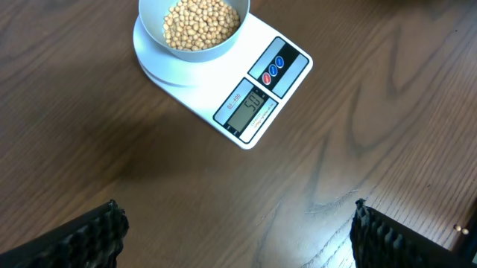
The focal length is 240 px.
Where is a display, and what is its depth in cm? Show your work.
Pixel: (252, 103)
Endpoints: (233, 127), (258, 95)
Span in the image = sqrt((258 - 233)^2 + (127 - 95)^2) = 41 px
True span: about 5.1 cm
Distance = focal length * true span / span in the image = 240 * 5.1 / 41 = 29.9 cm
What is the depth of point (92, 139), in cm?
31.3
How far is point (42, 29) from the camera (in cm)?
34.5
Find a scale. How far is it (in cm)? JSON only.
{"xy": [235, 88], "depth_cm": 30.4}
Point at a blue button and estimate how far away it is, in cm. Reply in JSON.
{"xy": [272, 68], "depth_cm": 31.3}
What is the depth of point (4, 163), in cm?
30.7
